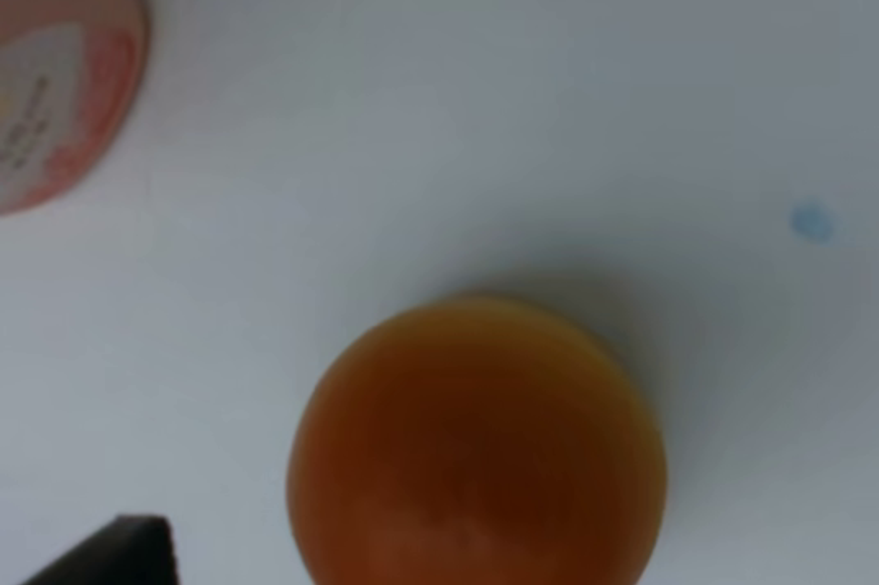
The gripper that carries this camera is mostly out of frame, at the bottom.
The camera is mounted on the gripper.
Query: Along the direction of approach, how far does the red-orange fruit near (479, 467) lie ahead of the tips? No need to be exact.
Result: 4cm
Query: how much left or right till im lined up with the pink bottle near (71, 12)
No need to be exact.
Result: left by 8cm
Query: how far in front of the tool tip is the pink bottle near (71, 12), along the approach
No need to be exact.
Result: 8cm
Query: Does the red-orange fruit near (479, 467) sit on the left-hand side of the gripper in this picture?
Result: yes
